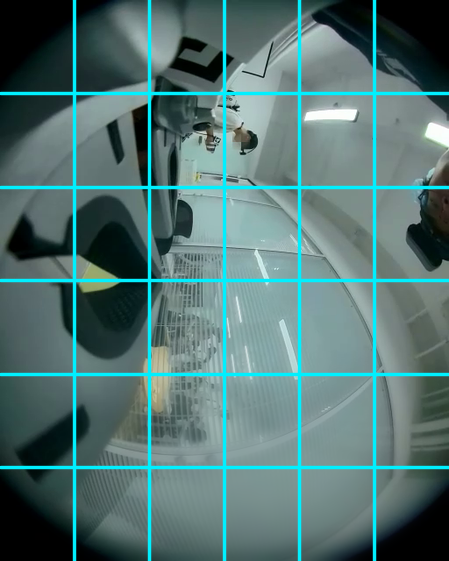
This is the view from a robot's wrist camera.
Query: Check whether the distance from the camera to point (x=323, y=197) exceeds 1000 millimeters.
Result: yes
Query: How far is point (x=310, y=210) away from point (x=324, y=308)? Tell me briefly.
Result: Measured point to point, point (x=310, y=210) and point (x=324, y=308) are 2157 millimeters apart.
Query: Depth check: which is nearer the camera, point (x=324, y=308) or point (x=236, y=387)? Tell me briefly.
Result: Comparing point (x=324, y=308) and point (x=236, y=387), the smaller distance from the camera belongs to point (x=236, y=387).
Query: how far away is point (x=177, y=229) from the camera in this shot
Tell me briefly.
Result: Point (x=177, y=229) sits 781 millimeters from the camera.
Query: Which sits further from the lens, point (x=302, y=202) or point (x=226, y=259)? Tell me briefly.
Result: In this photo, of point (x=226, y=259) and point (x=302, y=202), the more distant one is point (x=302, y=202).
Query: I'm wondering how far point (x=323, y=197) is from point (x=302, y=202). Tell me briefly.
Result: The distance of point (x=302, y=202) from point (x=323, y=197) is about 462 millimeters.
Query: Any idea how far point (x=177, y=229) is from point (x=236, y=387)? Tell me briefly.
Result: In the real scene, point (x=177, y=229) and point (x=236, y=387) are separated by 891 millimeters, point to point.
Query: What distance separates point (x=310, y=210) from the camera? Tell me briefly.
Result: Seen from the camera, point (x=310, y=210) lies at a depth of 2031 millimeters.
